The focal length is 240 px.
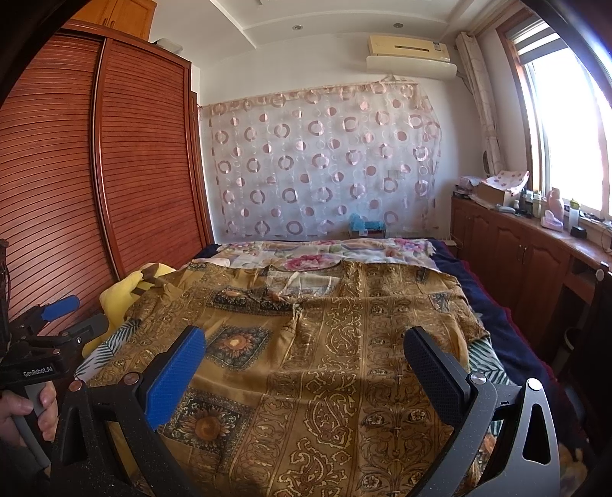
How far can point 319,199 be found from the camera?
2102 mm

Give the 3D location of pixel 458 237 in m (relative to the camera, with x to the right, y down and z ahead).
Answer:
(1.376, -0.205, 1.839)

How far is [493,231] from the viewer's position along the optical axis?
125.6 cm

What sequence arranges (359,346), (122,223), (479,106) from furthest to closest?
(479,106), (122,223), (359,346)

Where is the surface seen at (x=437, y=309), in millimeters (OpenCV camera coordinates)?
(223, 84, 358)

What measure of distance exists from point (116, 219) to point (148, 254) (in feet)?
0.800

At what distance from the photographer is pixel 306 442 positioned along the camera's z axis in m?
0.184

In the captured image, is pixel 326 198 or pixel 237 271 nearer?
pixel 237 271

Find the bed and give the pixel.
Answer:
(509, 337)

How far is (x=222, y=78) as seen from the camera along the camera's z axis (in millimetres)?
1759

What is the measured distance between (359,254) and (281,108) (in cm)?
152.8

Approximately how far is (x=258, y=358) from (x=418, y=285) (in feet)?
1.119

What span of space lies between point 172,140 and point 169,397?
1.377m

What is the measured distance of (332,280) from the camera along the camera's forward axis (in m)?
0.505

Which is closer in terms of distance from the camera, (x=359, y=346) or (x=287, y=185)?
(x=359, y=346)

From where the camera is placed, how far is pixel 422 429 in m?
0.176

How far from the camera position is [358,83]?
1.636 metres

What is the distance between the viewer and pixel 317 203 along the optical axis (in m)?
2.118
